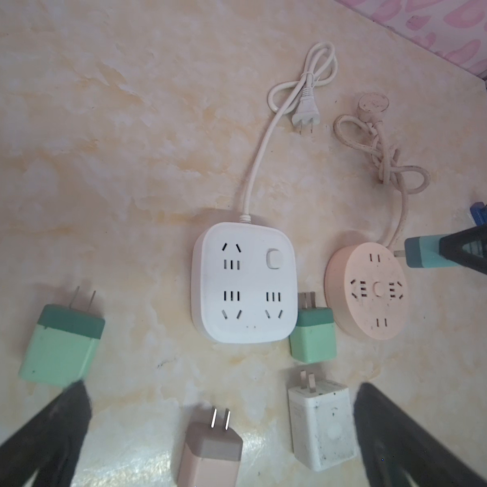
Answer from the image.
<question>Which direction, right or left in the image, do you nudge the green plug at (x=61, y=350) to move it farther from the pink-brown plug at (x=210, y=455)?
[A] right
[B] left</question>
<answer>B</answer>
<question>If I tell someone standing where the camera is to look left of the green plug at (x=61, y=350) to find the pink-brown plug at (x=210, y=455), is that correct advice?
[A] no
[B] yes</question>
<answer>A</answer>
